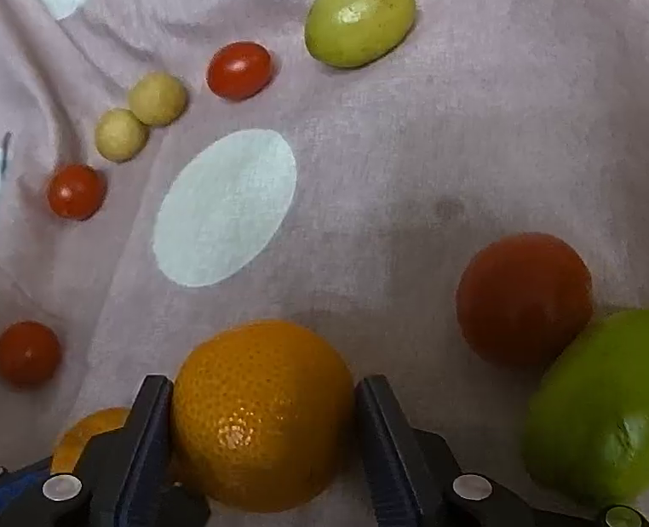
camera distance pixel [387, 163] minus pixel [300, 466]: 7 cm.
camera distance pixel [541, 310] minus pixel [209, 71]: -12 cm.
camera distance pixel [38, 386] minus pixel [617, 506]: 12 cm.
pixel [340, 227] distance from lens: 17 cm.
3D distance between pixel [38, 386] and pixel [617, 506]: 21 cm.
